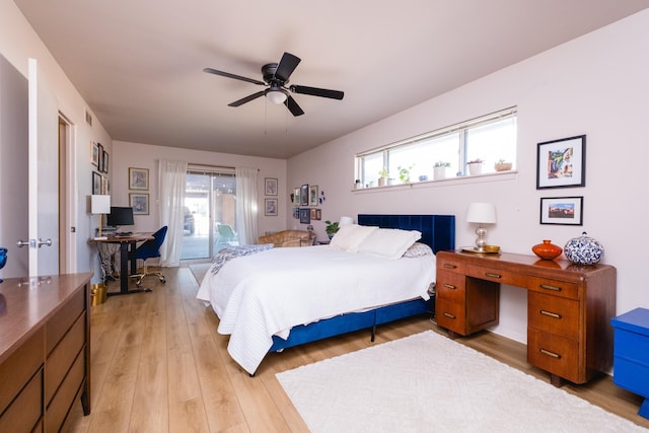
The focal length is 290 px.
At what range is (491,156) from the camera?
306cm

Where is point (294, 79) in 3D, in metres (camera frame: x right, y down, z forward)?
(-0.31, -1.43, 3.03)

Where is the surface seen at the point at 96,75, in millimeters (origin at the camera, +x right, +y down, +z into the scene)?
(-2335, -1446, 2969)

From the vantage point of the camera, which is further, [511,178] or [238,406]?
[511,178]

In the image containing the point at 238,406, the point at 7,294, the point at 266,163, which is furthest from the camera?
the point at 266,163

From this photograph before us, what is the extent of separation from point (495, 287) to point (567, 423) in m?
1.35

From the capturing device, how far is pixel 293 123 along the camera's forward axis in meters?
4.54

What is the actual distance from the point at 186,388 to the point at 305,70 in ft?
9.27

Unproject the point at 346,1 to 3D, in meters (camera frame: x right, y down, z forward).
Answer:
(0.14, -1.42, 1.92)

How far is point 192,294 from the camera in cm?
412

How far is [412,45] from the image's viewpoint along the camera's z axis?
2.40 metres

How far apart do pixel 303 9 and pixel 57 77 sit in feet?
8.21

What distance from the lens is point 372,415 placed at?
5.52 feet

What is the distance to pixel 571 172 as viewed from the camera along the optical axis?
7.75ft

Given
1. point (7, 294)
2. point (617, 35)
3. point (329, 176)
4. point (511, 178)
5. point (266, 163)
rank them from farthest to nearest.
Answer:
point (266, 163) → point (329, 176) → point (511, 178) → point (617, 35) → point (7, 294)

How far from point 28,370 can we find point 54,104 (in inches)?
83.0

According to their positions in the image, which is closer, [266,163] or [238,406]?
[238,406]

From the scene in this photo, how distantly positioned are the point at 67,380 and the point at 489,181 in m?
3.46

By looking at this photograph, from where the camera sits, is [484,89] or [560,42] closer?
[560,42]

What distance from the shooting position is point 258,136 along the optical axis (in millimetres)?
5328

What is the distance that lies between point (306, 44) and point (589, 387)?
329 cm

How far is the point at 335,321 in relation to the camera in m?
2.49

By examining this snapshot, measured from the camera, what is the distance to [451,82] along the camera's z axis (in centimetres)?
308
